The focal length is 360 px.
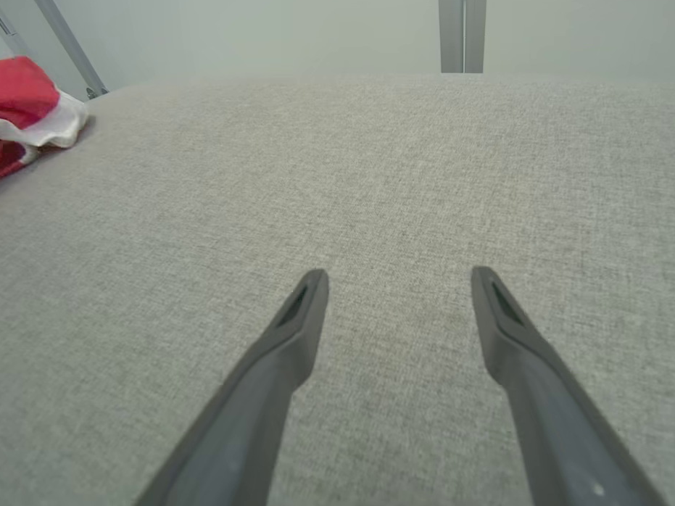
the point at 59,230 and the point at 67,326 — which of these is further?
the point at 59,230

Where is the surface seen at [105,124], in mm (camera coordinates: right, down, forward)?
(-221, -123, 366)

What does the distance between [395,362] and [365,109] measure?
202mm

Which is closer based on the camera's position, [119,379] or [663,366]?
[663,366]

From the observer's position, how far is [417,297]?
13.1 cm

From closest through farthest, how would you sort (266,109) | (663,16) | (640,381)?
(640,381), (266,109), (663,16)

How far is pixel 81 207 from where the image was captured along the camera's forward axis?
0.806 feet

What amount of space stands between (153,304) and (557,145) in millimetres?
212

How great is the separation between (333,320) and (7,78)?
1.228ft

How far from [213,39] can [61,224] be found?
2.293 feet

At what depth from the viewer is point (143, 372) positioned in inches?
5.61

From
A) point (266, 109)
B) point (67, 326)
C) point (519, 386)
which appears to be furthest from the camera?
point (266, 109)

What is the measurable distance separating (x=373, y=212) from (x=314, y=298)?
8.5 centimetres

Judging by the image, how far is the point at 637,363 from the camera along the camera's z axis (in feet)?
0.312

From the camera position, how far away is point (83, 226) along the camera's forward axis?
22.8 centimetres

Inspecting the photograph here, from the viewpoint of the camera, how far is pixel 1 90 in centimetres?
31.1

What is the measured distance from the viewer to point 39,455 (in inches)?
5.25

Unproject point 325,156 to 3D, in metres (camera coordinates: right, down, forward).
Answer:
(-0.007, -0.058, 0.218)

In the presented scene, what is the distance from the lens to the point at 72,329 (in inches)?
6.68

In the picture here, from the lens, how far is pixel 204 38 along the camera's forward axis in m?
0.792

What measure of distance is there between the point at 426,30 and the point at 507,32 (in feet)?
0.422

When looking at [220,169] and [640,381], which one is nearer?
[640,381]

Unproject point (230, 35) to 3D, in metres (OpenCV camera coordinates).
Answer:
(-0.218, -0.446, 0.754)
